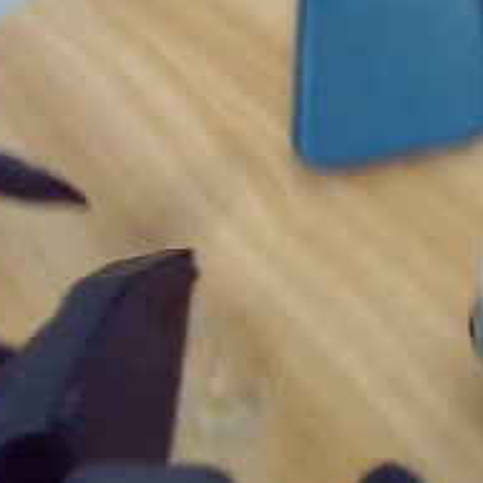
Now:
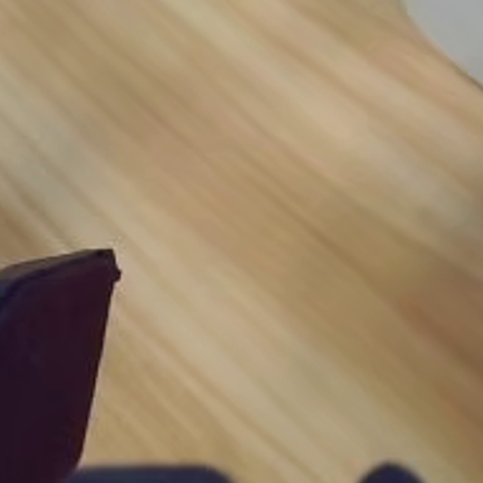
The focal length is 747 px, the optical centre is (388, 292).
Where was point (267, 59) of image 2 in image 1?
[429, 445]
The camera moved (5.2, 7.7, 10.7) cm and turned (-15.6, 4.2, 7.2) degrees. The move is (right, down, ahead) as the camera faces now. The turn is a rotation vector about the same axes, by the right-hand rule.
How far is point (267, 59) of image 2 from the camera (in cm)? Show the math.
Match in image 1: (429, 445)
Lens distortion: small
Corrected for the turn = (429, 445) rotated by (15.6, -4.2, -7.2) degrees = (380, 237)
Disparity in y = 237 - 59 = 178 px
Pixels from centre = 237 - 292 = -55 px
Depth = (focal length × move down - pixels from centre × move ahead) / disparity = (747 × 7.7 - (-55) × 10.7) / 178 = (5751.9 - (-588.5)) / 178 = 6340.4 / 178 = 35.6 cm
